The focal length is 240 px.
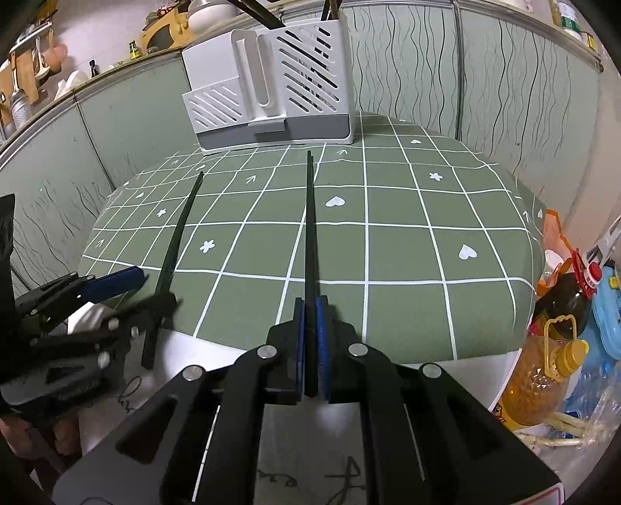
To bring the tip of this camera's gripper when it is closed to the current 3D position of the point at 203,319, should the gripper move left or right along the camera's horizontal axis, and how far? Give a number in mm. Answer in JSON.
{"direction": "left", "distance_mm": 66}

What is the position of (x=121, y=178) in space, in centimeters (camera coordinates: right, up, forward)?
(-61.4, 23.0, 58.4)

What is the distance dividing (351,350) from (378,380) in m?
0.017

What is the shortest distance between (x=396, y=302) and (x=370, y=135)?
0.842 ft

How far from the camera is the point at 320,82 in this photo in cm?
22.9

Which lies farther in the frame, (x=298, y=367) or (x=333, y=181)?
(x=333, y=181)

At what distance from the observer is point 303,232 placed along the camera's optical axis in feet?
0.566

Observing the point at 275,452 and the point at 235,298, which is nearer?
the point at 275,452

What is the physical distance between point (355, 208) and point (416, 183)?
0.071 meters

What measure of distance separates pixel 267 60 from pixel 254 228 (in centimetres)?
21.4

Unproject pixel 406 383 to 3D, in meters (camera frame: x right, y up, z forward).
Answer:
(0.033, -0.045, 0.066)

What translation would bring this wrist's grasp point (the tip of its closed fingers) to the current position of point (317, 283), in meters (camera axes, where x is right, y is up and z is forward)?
(0.004, 0.016, 0.013)

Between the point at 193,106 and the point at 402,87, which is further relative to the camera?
the point at 402,87

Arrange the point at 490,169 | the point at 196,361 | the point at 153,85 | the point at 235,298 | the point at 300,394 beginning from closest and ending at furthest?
the point at 300,394, the point at 196,361, the point at 235,298, the point at 490,169, the point at 153,85

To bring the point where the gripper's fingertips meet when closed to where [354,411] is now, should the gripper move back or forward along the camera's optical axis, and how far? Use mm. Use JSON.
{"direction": "back", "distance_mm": 43}

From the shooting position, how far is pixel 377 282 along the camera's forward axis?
0.444 feet

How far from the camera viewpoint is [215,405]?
0.064m

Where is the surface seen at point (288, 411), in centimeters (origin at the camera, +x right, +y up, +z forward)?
(-0.9, -7.5, 9.2)

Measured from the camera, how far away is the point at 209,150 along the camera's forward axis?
333 millimetres

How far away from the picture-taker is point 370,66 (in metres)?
0.447

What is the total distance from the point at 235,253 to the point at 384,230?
10.8 centimetres

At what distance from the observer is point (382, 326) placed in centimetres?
11.6

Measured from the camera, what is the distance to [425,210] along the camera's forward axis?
0.173 m

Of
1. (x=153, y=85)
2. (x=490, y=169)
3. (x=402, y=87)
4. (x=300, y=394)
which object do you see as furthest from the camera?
(x=153, y=85)

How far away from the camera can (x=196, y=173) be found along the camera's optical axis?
29.0 cm

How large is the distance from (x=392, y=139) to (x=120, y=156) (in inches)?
31.02

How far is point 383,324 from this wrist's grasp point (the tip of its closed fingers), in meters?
0.040
